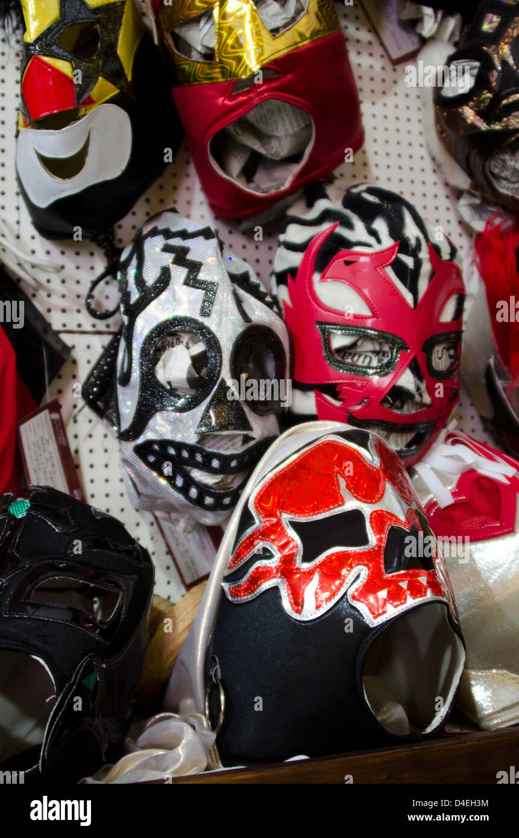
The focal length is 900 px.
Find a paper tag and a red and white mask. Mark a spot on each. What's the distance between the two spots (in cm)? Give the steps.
Paper tag: at (47, 451), depth ≈ 78.3 cm
Red and white mask: at (370, 315), depth ≈ 77.6 cm
Offset in the image plane ≈ 30.3 cm
Depth offset = 78.3 − 77.6 = 0.7 cm
Total distance = √(offset in the image plane² + depth offset²) = √(30.3² + 0.7²) = 30.3 cm
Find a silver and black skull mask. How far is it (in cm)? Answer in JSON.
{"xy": [195, 369], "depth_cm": 76.4}
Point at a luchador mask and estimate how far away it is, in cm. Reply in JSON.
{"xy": [323, 608], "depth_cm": 62.5}
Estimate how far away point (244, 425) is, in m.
0.734
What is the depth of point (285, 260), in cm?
82.6
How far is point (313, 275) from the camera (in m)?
0.798
